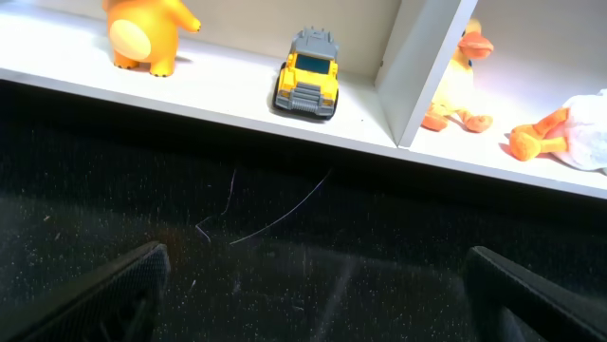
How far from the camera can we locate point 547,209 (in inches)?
17.43

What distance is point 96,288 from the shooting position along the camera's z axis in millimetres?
71

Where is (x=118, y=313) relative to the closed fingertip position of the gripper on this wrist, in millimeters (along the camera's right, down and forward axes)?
(-45, 0, -20)

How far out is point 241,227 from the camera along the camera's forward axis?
0.309 metres

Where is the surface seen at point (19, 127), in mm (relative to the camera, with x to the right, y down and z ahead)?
(-333, -53, 366)

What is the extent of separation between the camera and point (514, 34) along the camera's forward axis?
1.213ft

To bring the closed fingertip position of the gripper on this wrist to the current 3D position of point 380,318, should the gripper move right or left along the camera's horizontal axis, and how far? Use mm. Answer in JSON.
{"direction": "right", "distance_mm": 70}

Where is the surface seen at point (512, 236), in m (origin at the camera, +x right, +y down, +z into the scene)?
(0.269, 0.080, 0.379)

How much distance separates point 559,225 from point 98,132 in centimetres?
62.3

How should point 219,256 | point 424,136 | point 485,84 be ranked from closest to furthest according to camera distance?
point 219,256 < point 424,136 < point 485,84

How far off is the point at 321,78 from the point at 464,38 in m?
0.180

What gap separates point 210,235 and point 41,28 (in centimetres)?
33.3

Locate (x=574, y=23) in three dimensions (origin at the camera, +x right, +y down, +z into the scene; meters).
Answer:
(0.329, -0.176, 0.362)

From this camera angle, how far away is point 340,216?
35.1 cm

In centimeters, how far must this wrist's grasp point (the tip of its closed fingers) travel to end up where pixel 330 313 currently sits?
17.8

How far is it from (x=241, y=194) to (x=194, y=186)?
5.2 centimetres

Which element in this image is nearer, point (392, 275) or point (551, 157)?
point (392, 275)

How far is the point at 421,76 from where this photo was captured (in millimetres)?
281

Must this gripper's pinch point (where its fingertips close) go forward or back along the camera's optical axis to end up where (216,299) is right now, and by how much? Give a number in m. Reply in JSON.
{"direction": "forward", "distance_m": 0.146}

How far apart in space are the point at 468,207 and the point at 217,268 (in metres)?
0.336

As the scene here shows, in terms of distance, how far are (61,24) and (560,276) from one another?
67.1cm

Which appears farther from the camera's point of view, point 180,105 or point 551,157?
point 551,157

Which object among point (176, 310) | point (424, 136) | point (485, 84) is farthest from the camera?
point (485, 84)

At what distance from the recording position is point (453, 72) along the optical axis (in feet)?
1.116

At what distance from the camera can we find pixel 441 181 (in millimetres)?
446

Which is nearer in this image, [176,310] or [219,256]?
[176,310]

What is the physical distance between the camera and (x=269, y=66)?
40.7 cm
